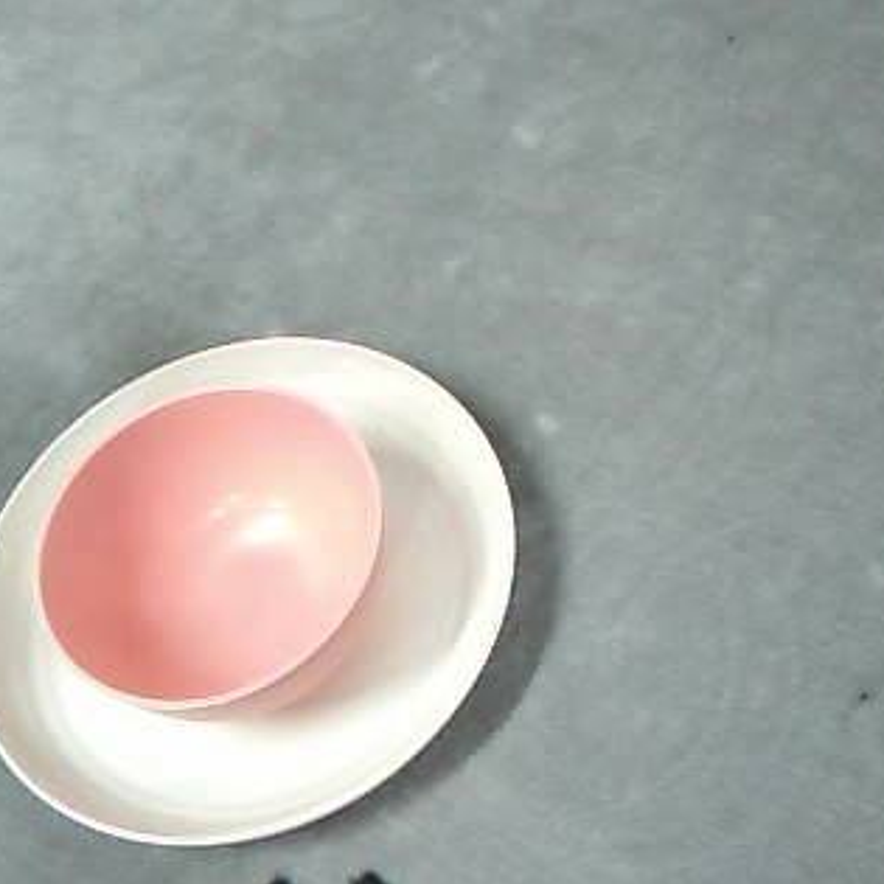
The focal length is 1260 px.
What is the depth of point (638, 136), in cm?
51.6
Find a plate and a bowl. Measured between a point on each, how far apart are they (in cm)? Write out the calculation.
Plate: at (150, 775), depth ~ 44.0 cm
Bowl: at (206, 562), depth ~ 46.7 cm
Difference in the image plane ~ 7.8 cm
Depth difference = 46.7 - 44.0 = 2.7 cm
Straight-line distance = sqrt(difference in the image plane**2 + depth difference**2) = sqrt(7.8**2 + 2.7**2) = 8.3 cm
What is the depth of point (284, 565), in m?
0.448
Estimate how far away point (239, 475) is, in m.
0.462
